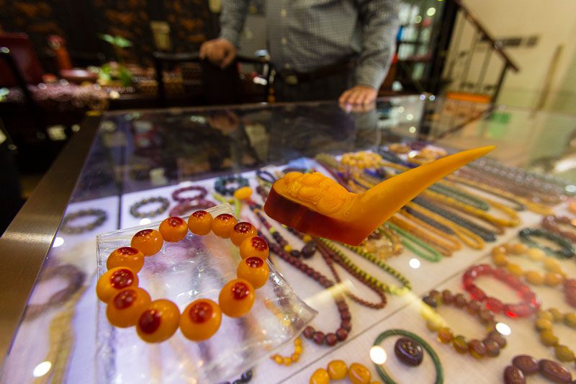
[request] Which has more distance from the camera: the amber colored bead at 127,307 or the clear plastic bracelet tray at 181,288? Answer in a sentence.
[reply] Ranking the clear plastic bracelet tray at 181,288 and the amber colored bead at 127,307 by depth, the farther comes out as the clear plastic bracelet tray.
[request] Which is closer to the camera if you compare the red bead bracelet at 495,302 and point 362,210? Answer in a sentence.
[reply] Depth-wise, of the red bead bracelet at 495,302 and point 362,210, the nearer is point 362,210.
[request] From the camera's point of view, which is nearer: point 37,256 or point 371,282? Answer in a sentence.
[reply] Looking at point 37,256 and point 371,282, what sits nearer the lens is point 37,256.
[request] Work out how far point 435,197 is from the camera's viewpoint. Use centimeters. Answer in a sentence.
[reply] From where the picture was taken, point 435,197 is about 40.0 cm away.
